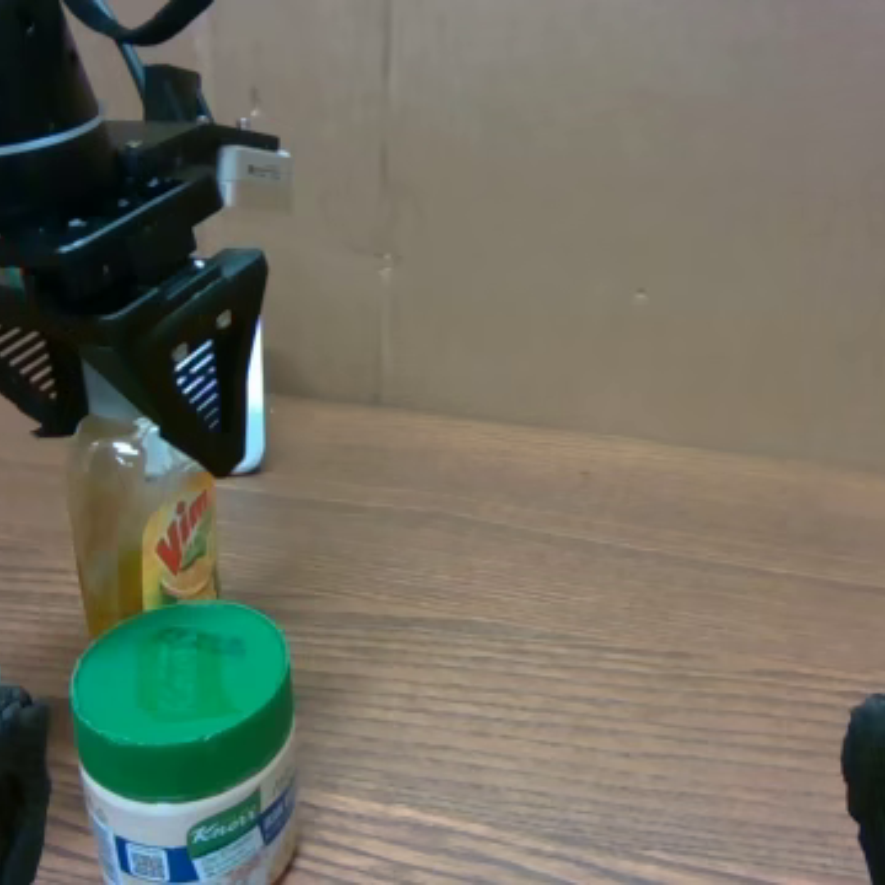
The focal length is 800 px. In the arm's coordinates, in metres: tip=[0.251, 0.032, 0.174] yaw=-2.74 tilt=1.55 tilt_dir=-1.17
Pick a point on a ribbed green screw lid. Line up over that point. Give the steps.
Ribbed green screw lid: at (185, 672)
Where the gripper would land: below the image
Gap right in the image ≈ -0.080 m
Gap up in the image ≈ 0.120 m
Image right, in the arm's axes = (cos(yaw), sin(yaw)) = (cos(-2.74), sin(-2.74)) = (-0.920, -0.391)
Image up, in the arm's axes = (-sin(yaw), cos(yaw)) = (0.391, -0.920)
Move = gap right * image right + gap up * image up = -0.080 * (-0.920, -0.391) + 0.120 * (0.391, -0.920) = (0.121, -0.079) m
Target = tip + move = (0.251, 0.032) + (0.121, -0.079) = (0.372, -0.047) m
Distance to move = sqrt(0.121^2 + (-0.079)^2) = 0.145 m
Already lined up (within 0.02 m)? 0.145 >= 0.02, so no
